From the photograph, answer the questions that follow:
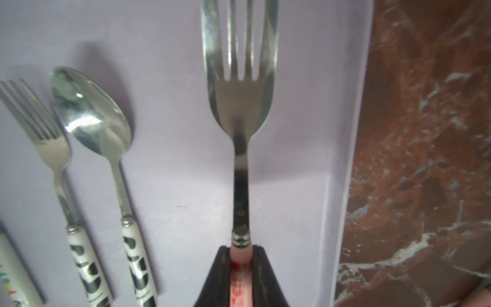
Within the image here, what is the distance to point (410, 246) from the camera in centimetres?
14.4

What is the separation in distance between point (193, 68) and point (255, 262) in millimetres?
105

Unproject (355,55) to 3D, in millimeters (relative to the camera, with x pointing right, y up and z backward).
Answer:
(69, 55, -104)

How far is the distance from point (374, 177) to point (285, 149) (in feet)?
0.236

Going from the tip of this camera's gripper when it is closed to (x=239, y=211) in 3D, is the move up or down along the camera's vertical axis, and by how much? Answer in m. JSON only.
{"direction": "up", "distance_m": 0.024}

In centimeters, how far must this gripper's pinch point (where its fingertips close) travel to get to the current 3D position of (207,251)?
6.3

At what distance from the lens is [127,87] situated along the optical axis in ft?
0.359

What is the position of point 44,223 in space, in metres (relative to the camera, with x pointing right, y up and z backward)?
(-0.161, -0.053, -0.141)

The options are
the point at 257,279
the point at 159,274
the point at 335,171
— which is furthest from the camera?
the point at 159,274

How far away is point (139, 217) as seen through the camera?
13.7 centimetres

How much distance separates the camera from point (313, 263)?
5.79 inches

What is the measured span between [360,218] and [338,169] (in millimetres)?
47

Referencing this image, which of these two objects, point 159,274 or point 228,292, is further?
point 159,274

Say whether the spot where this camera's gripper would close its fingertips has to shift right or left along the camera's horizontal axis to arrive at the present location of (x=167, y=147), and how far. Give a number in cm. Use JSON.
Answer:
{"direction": "left", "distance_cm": 5.2}

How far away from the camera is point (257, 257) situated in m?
0.082

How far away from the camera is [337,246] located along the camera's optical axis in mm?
145

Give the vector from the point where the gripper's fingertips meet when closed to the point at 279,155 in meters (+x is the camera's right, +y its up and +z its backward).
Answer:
(0.026, 0.050, -0.026)

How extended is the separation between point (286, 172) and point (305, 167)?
0.014 m

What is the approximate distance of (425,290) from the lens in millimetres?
158

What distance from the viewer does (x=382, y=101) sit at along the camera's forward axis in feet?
0.370

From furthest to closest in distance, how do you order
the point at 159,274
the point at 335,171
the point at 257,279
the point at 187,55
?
the point at 159,274 > the point at 335,171 > the point at 187,55 > the point at 257,279

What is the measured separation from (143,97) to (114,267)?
143mm

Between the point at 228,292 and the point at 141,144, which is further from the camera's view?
the point at 141,144

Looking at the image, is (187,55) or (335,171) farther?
(335,171)

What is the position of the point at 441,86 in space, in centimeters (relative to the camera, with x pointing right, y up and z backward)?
(12.9, 4.0, -11.0)

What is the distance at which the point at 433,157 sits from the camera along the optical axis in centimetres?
12.3
